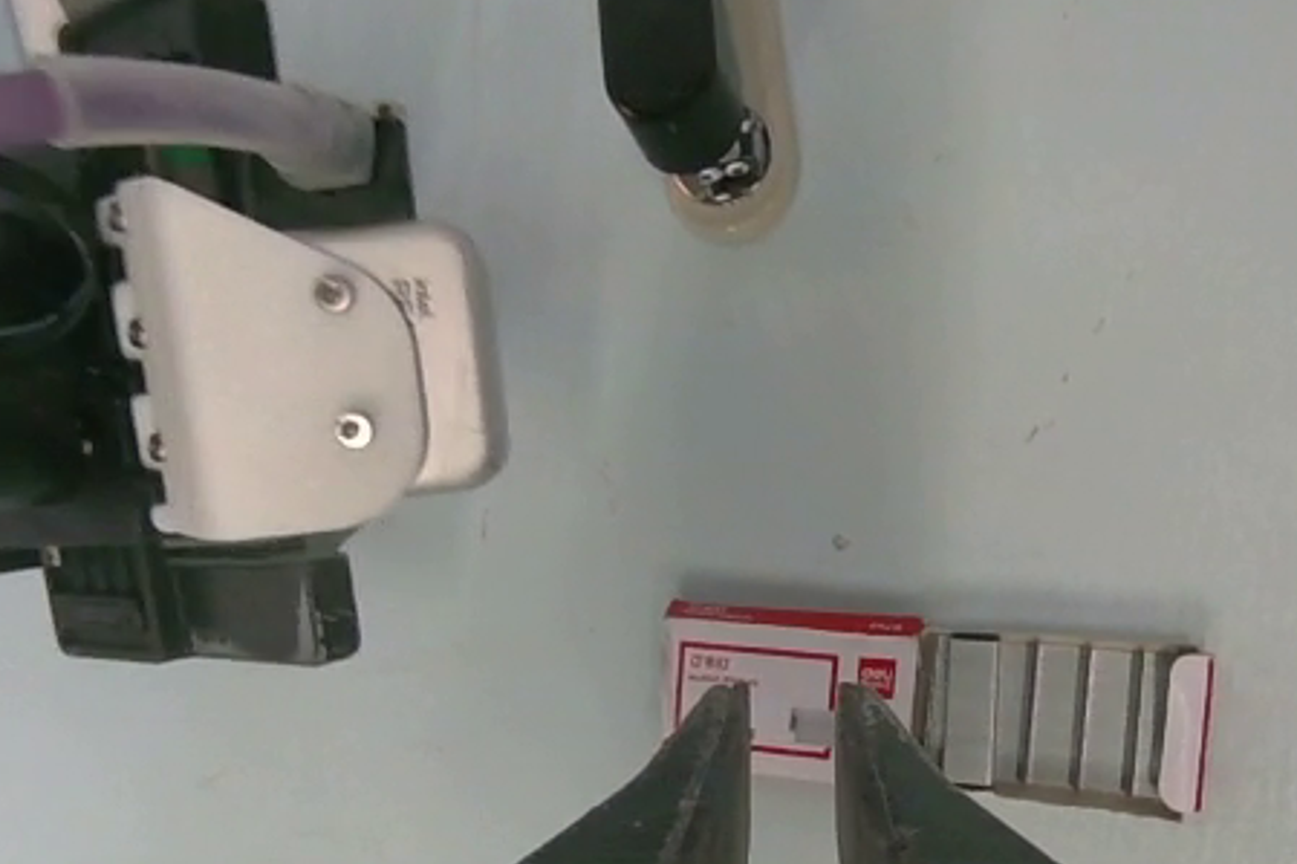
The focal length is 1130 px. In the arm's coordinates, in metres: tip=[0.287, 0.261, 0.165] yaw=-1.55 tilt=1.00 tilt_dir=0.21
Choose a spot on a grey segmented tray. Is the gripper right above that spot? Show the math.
Grey segmented tray: at (934, 706)
Where the gripper would land: (952, 697)
Offset right in the picture ≈ -0.005 m
Offset up in the picture ≈ -0.002 m
Picture right, in the arm's axes = (cos(yaw), sin(yaw)) = (cos(-1.55), sin(-1.55)) = (0.021, -1.000)
Picture up, in the arm's axes = (-sin(yaw), cos(yaw)) = (1.000, 0.021)
Move = offset right × picture right + offset up × picture up = -0.005 × (0.021, -1.000) + (-0.002) × (1.000, 0.021) = (-0.002, 0.005) m
Goal = tip + move = (0.287, 0.261) + (-0.002, 0.005) = (0.285, 0.266) m
Distance to move = √((-0.002)² + 0.005²) = 0.005 m
Lined up (within 0.02 m)? 0.005 < 0.02, so yes
